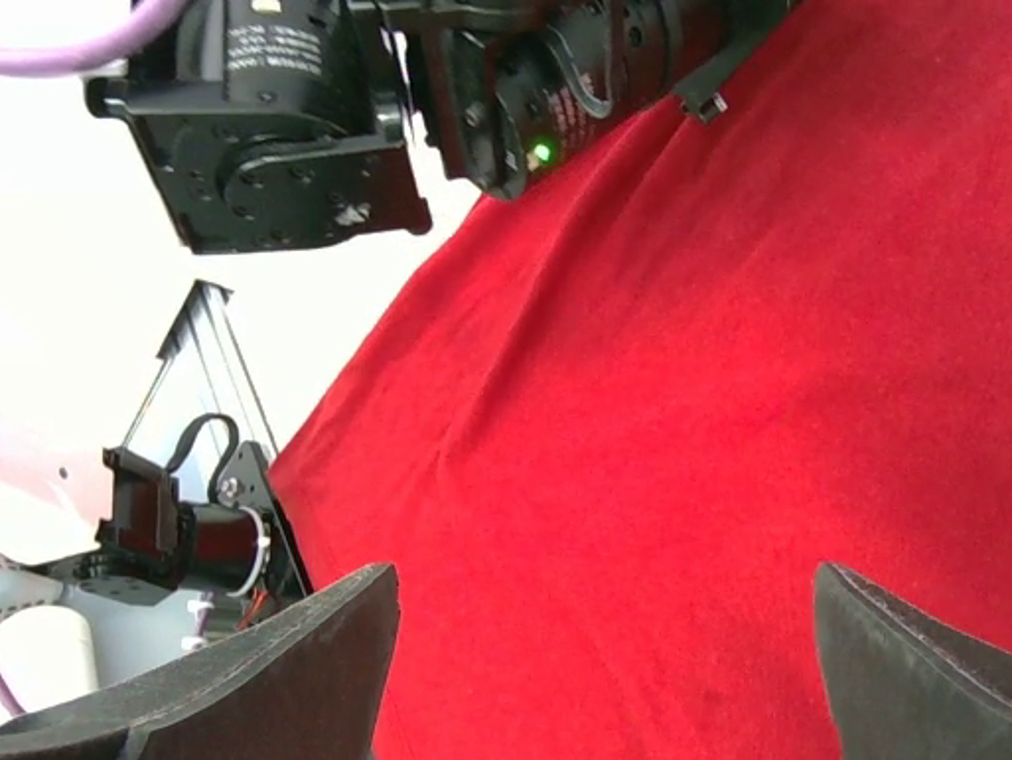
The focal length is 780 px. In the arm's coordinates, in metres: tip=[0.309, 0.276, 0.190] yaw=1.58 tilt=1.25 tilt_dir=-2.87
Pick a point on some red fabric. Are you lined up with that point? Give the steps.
Red fabric: at (896, 324)
Spot straight below the gripper: (898, 642)
Error right in the image ≈ 0.013 m
Error up in the image ≈ 0.120 m
Image right, in the arm's axes = (cos(yaw), sin(yaw)) = (cos(1.58), sin(1.58)) = (-0.009, 1.000)
Image up, in the arm's axes = (-sin(yaw), cos(yaw)) = (-1.000, -0.009)
Move = error right * image right + error up * image up = 0.013 * (-0.009, 1.000) + 0.120 * (-1.000, -0.009) = (-0.120, 0.012) m
Target = tip + move = (0.309, 0.276) + (-0.120, 0.012) = (0.189, 0.288) m
Length of the move = sqrt((-0.120)^2 + 0.012^2) = 0.121 m
Lined up (within 0.02 m)? 0.121 >= 0.02, so no
